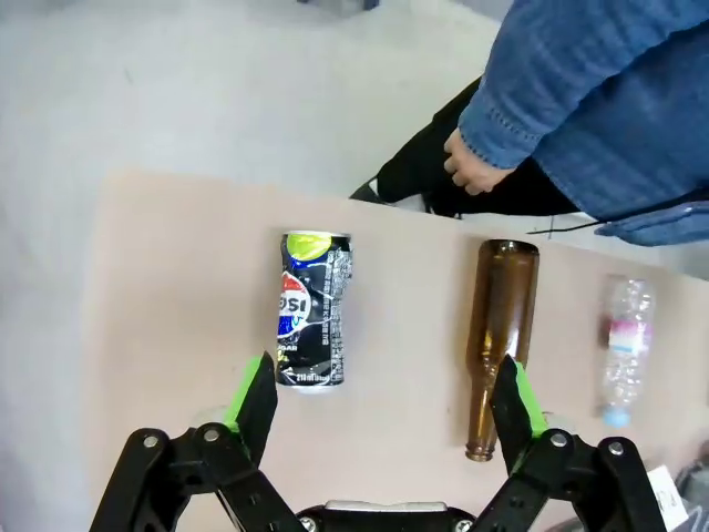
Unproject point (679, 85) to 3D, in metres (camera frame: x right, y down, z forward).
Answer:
(0.277, -0.158, 0.233)

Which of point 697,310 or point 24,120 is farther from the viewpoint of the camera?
point 24,120

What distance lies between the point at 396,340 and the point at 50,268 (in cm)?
118.3

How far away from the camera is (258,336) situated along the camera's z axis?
1.002ft

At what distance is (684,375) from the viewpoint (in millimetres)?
460

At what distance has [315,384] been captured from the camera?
0.270 metres

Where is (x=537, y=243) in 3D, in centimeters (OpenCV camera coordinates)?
(18.4, -2.9, 37.5)

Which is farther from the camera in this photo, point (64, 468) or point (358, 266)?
point (64, 468)

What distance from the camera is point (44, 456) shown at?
948 millimetres

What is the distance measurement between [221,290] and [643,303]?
1.414 feet

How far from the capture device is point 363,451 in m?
0.324

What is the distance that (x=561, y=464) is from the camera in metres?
0.083

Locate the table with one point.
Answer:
(167, 278)

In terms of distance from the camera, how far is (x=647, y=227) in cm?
40.9

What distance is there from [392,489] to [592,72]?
1.325 ft

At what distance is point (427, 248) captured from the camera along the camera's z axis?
342 mm

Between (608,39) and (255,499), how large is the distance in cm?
34.6

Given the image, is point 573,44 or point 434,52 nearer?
point 573,44
